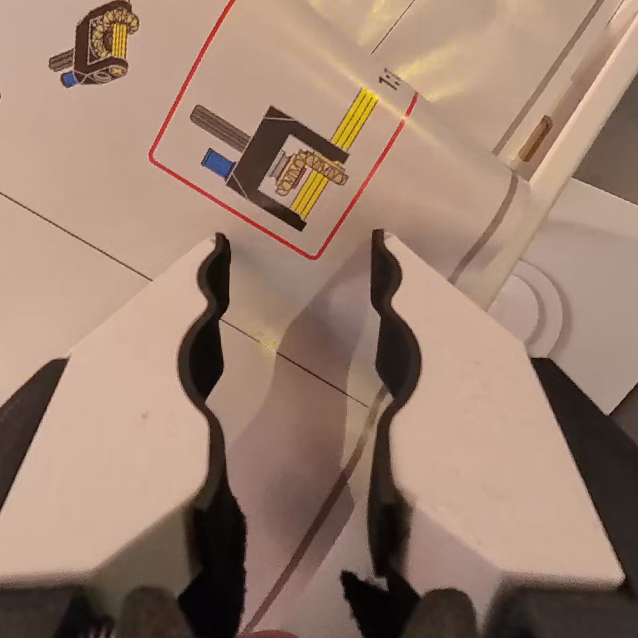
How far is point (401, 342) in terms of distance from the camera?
0.100 metres

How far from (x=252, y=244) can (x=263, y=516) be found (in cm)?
7.7

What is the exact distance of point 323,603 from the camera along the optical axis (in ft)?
1.017

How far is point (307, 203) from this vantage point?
0.147 meters

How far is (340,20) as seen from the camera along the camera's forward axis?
0.166 metres

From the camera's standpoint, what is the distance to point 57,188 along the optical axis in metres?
0.138

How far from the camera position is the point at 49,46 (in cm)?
13.3

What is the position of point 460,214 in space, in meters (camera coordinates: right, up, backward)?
(0.038, 0.029, -0.153)

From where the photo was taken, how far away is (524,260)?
0.359m

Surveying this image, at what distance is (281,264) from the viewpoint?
0.149m

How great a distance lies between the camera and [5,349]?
142mm

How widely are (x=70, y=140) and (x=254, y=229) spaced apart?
50mm

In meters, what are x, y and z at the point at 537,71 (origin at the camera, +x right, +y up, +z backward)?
(0.071, 0.082, -0.185)

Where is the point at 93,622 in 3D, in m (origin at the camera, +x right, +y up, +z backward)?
(-0.026, -0.034, -0.065)
